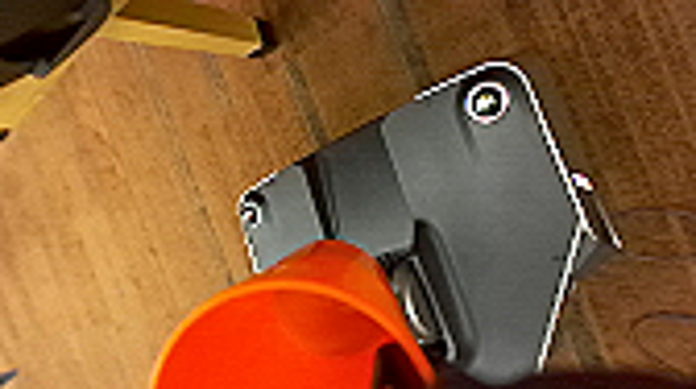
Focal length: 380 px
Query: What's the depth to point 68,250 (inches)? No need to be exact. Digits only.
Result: 82
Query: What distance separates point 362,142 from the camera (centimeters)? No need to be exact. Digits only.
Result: 71
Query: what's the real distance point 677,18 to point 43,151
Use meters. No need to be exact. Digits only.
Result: 2.53
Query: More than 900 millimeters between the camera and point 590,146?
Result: Nope
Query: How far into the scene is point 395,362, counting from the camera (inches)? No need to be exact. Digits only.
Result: 5
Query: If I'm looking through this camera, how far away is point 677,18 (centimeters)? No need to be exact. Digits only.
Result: 61
